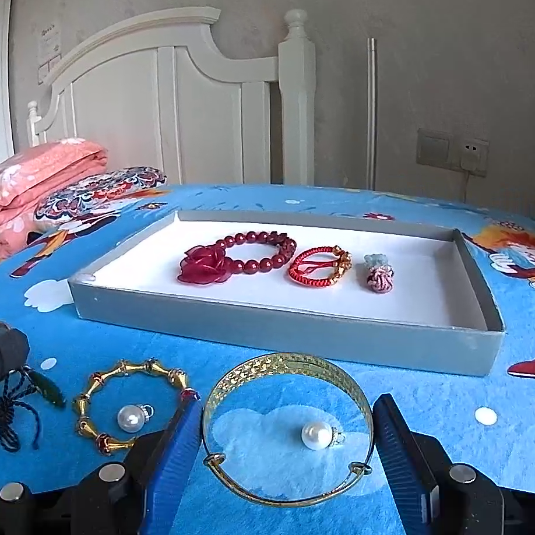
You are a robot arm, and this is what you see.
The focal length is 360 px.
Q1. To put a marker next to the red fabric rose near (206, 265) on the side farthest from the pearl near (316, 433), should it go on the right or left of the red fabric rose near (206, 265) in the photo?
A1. left

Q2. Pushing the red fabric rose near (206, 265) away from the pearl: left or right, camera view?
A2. left

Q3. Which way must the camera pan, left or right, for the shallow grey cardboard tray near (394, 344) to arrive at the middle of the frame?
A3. right

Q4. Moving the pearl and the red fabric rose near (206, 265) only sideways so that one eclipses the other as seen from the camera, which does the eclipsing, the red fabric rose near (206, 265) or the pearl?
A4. the pearl

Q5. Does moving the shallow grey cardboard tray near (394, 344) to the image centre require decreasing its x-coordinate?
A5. yes

